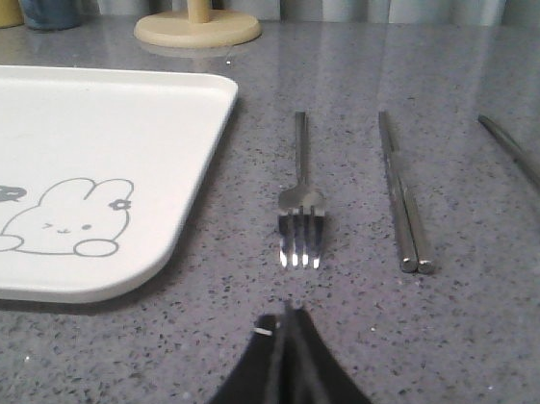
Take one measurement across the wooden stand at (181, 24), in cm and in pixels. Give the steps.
True size ≈ 14.1 cm
Edge pixels: (137, 24), (258, 24)
Size in the image = 258 − 137 = 121 px
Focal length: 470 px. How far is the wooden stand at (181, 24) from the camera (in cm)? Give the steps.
Distance from the camera = focal length × true size / size in the image = 470 × 14.1 / 121 = 54.8 cm
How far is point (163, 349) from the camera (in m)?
0.177
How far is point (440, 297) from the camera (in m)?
0.201
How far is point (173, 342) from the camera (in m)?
0.179
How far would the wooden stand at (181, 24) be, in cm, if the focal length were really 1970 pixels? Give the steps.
Distance from the camera = focal length × true size / size in the image = 1970 × 14.1 / 121 = 229.6 cm
